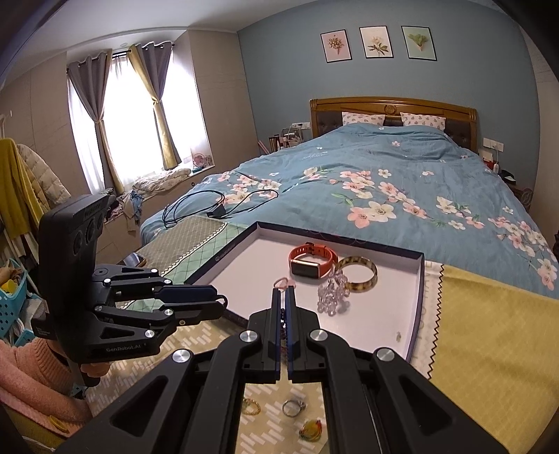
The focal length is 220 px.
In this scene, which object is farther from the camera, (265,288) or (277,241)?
(277,241)

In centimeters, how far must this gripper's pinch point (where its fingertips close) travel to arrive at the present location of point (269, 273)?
19.8

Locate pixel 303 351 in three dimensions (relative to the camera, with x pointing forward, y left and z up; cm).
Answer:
(7.5, -0.9, -4.2)

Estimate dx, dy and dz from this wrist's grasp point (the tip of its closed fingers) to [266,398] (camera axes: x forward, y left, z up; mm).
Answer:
(41, 15, -118)

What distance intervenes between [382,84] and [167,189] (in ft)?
8.135

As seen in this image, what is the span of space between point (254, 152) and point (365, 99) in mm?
1703

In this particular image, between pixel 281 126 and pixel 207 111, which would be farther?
pixel 281 126

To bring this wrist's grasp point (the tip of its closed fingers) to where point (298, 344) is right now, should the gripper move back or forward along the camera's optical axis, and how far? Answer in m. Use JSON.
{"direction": "back", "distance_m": 0.052}

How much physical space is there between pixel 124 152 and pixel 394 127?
2794mm

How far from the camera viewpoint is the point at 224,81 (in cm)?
209.8

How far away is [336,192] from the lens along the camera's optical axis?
0.634 m

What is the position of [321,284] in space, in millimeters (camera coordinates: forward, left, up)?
(289, -57, -58)

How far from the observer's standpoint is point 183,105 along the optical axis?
207.7 centimetres

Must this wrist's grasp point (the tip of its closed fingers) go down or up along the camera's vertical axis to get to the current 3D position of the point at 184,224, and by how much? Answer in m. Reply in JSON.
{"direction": "up", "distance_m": 0.083}

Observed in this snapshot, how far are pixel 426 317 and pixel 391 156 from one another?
3.723ft

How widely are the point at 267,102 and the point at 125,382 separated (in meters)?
3.029

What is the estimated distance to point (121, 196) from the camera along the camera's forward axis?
5.814 feet

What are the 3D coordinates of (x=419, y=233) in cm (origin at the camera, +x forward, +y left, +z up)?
(45.5, -34.4, 2.2)

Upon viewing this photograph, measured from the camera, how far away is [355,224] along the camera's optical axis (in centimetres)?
51.2

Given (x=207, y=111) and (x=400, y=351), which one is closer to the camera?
(x=400, y=351)

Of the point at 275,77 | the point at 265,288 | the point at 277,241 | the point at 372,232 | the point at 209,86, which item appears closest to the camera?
the point at 265,288

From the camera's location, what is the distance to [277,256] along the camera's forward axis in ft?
1.170

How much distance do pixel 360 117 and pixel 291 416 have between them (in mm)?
2206

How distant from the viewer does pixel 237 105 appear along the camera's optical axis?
2.396 meters

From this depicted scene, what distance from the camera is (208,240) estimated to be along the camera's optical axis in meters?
0.441

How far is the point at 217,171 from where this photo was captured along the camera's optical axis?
8.154 feet

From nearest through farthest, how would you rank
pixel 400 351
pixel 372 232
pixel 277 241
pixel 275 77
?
1. pixel 400 351
2. pixel 277 241
3. pixel 372 232
4. pixel 275 77
